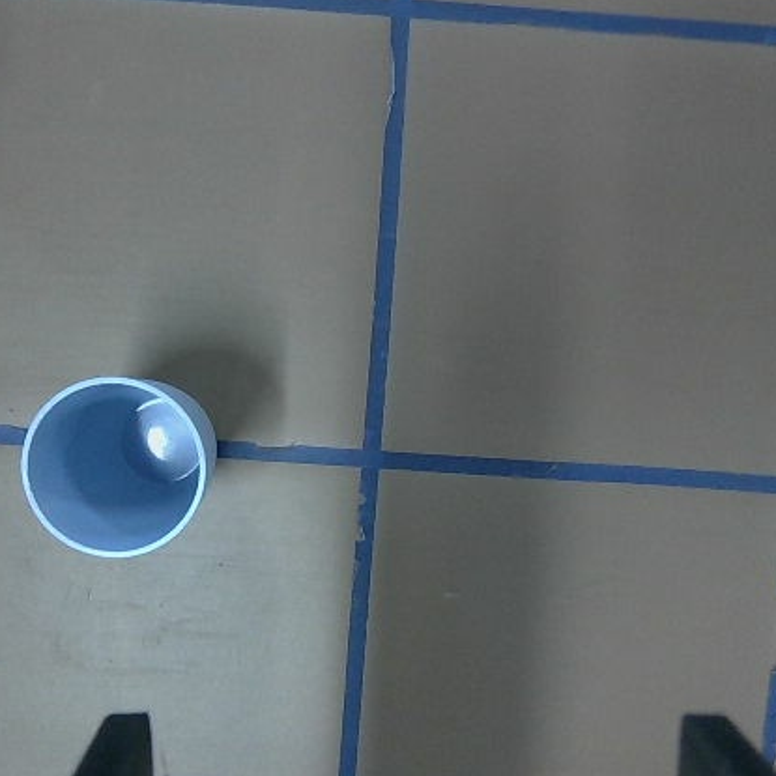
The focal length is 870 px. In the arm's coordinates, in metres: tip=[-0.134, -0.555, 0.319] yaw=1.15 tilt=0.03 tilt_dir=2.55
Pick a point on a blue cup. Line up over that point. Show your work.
Blue cup: pixel (120, 470)
Where the gripper would land: (361, 482)
Error right in the image: about -0.133 m
Error up in the image: about 0.010 m
Image right, in the arm's axes = (cos(yaw), sin(yaw)) = (cos(1.15), sin(1.15)) = (0.408, 0.913)
Image up, in the arm's axes = (-sin(yaw), cos(yaw)) = (-0.913, 0.408)
Move = error right * image right + error up * image up = -0.133 * (0.408, 0.913) + 0.010 * (-0.913, 0.408) = (-0.063, -0.117) m
Goal = tip + move = (-0.134, -0.555) + (-0.063, -0.117) = (-0.197, -0.672) m
Distance to move = sqrt((-0.063)^2 + (-0.117)^2) = 0.133 m
Lined up already (within 0.02 m)? 0.133 >= 0.02, so no
